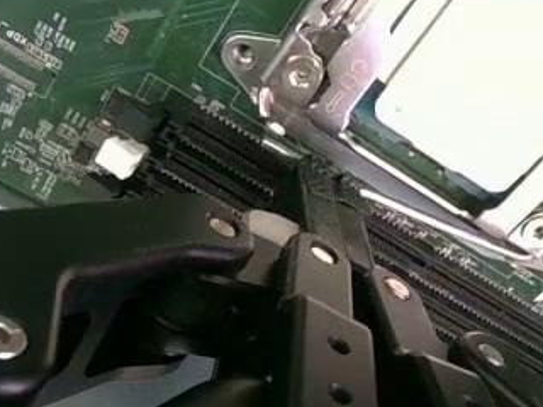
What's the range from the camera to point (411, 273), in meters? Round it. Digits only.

0.17

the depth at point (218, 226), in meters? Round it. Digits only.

0.11

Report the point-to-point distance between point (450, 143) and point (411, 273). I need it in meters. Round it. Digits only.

0.04

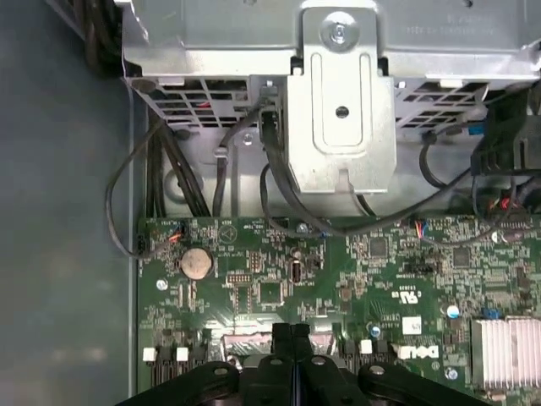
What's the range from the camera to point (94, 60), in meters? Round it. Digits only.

0.16

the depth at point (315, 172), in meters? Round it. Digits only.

0.15

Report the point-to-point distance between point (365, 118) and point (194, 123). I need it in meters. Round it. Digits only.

0.12

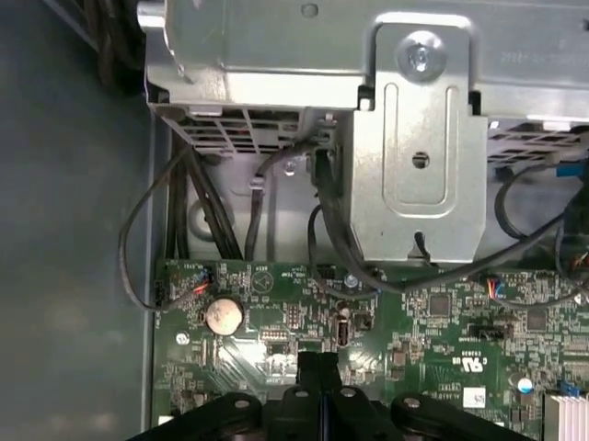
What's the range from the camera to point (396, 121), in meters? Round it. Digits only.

0.13

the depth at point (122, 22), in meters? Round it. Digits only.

0.12

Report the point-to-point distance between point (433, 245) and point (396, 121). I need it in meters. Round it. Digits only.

0.05

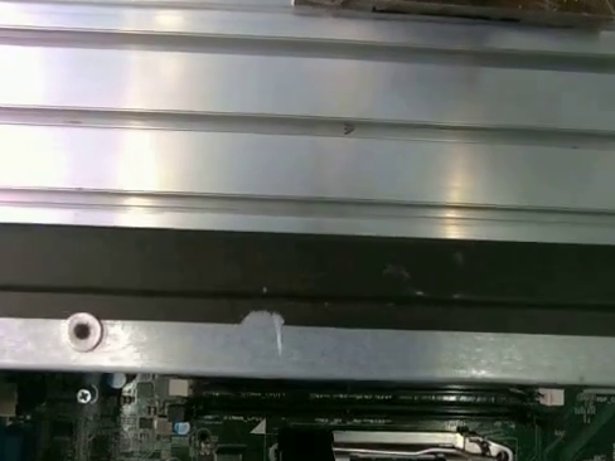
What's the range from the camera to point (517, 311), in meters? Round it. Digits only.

0.07

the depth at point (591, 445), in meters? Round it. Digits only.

0.22

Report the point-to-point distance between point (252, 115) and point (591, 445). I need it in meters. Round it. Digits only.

0.21

